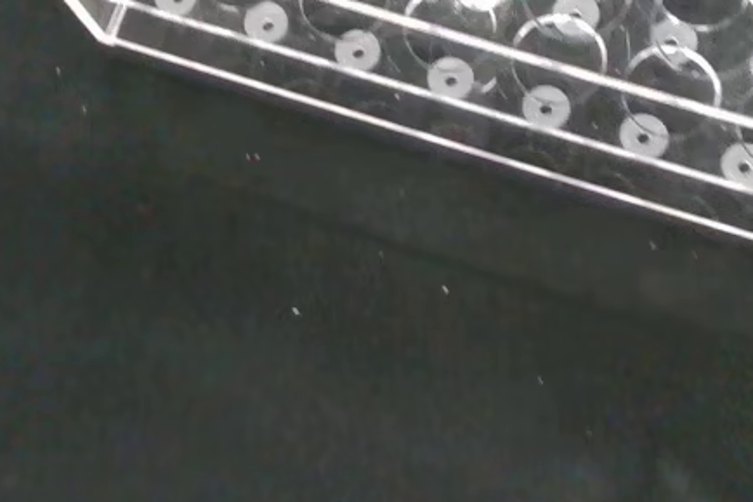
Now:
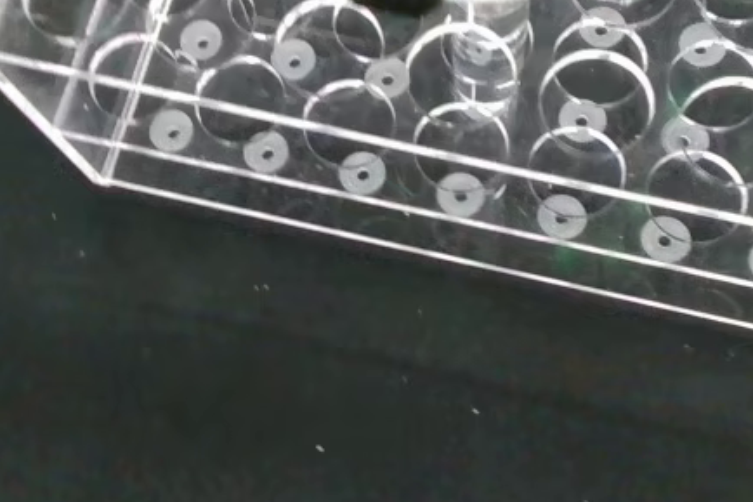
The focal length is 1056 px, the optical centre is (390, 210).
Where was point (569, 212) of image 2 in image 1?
[553, 101]
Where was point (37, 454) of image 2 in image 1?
[31, 294]
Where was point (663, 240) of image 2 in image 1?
[642, 137]
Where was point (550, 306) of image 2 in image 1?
[528, 195]
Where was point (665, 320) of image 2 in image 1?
[638, 216]
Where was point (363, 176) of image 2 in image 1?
[358, 54]
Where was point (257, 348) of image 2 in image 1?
[245, 212]
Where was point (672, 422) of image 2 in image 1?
[632, 313]
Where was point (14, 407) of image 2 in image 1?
[12, 249]
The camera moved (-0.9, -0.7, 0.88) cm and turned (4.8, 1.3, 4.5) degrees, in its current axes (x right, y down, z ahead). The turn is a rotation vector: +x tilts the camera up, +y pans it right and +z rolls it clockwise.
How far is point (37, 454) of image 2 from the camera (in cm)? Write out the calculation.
Match in image 1: (31, 294)
Lens distortion: small
Without the rotation = (31, 294) rotated by (-4.8, -1.3, -4.5) degrees = (11, 414)
Parallax in y = 414 - 454 = -40 px
Pixels from centre = 414 - 210 = 204 px
Depth = (focal length * move down - pixels from centre * move ahead) / parallax = (1056 * (-0.7) - 204 * 0.88) / (-40) = (-739.2 - 179.52) / (-40) = -918.72 / (-40) = 23.0 cm
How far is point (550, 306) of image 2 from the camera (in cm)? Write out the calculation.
Match in image 1: (528, 195)
Lens distortion: small
Without the rotation = (528, 195) rotated by (-4.8, -1.3, -4.5) degrees = (506, 274)
Parallax in x = 506 - 550 = -44 px
Pixels from centre = 506 - 390 = 116 px
Depth = (focal length * move right - pixels from centre * move ahead) / parallax = (1056 * (-0.9) - 116 * 0.88) / (-44) = (-950.4 - 102.08) / (-44) = -1052.48 / (-44) = 23.9 cm
